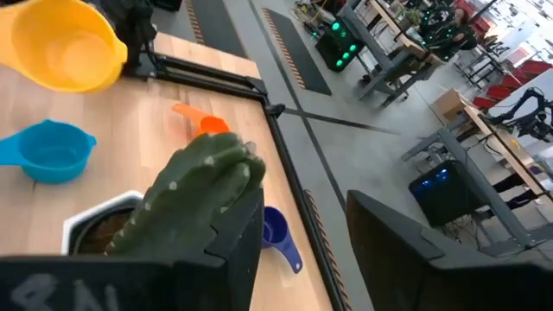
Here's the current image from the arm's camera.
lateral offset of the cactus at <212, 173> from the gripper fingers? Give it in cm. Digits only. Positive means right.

-4.8

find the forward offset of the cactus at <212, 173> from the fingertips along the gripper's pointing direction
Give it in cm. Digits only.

5.4

